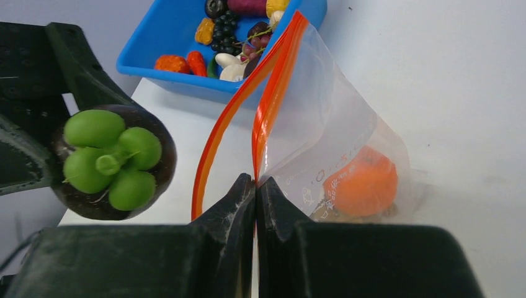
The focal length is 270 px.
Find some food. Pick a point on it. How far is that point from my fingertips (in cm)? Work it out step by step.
Where the fingertips would meet: pixel (256, 180), depth ≈ 14.9 cm
Food: pixel (205, 29), depth ≈ 64.2 cm
Forward = object depth - fingertip depth = 64.2 - 14.9 = 49.3 cm
Right of the fingertips ≈ -13.1 cm
Down from the fingertips ≈ -30.3 cm
Total distance = √(forward² + right² + down²) = √(49.3² + (-13.1)² + (-30.3)²) = 59.3 cm
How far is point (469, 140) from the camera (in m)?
0.323
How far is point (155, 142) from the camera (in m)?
0.139
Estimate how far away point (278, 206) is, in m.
0.097
